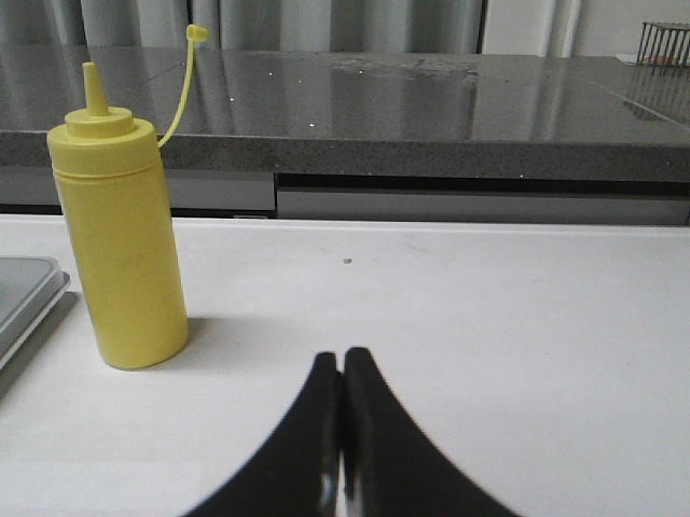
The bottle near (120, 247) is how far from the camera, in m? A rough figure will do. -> Around 0.33 m.
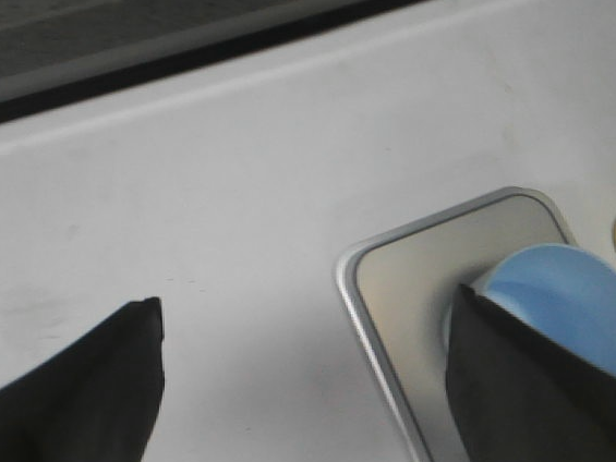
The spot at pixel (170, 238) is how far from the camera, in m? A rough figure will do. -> Around 0.35 m.
